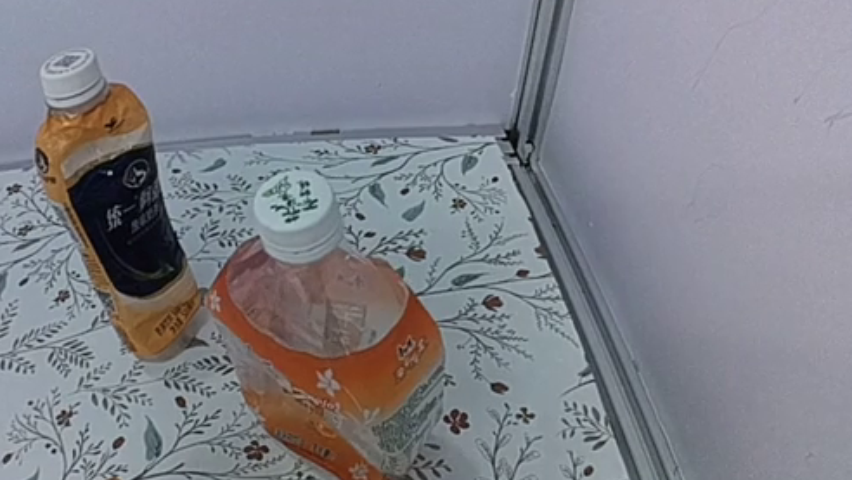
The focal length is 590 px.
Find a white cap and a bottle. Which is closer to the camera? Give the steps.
White cap: pixel (296, 217), depth: about 19.6 cm
Bottle: pixel (97, 160), depth: about 26.2 cm
Comparison: 19.6 < 26.2
Answer: white cap
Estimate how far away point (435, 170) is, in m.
0.544
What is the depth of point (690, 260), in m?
0.377
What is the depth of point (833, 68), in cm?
22.8
